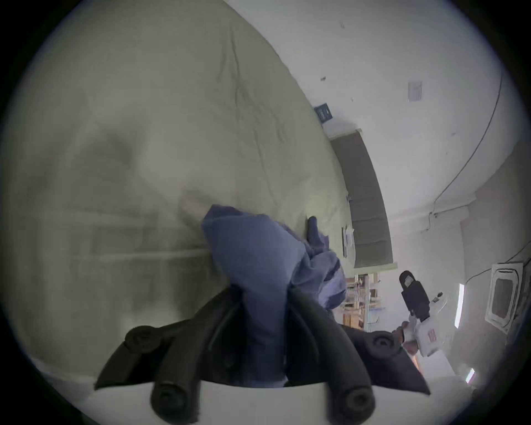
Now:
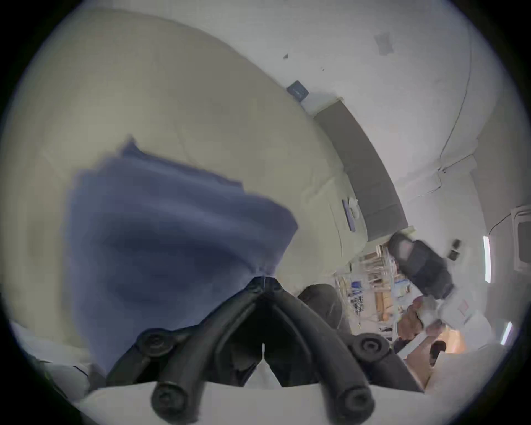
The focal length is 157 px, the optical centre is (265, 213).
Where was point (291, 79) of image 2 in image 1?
[320, 101]
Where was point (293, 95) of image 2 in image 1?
[318, 115]
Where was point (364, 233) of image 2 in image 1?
[353, 260]
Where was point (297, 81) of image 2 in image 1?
[325, 104]
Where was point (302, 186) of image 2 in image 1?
[323, 213]
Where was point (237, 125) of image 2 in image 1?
[293, 148]
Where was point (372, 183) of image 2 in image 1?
[370, 216]
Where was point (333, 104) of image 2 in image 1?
[351, 133]
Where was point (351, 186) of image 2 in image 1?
[350, 215]
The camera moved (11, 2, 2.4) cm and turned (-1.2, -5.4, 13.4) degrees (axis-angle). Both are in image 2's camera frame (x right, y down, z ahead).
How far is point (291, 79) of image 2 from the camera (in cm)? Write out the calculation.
Match in image 1: (320, 101)
Lens distortion: too large to triangulate
Depth by eye ~ 88.4 cm
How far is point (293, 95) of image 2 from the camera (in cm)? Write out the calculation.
Match in image 1: (318, 115)
Lens distortion: too large to triangulate
Depth by eye ~ 102.6 cm
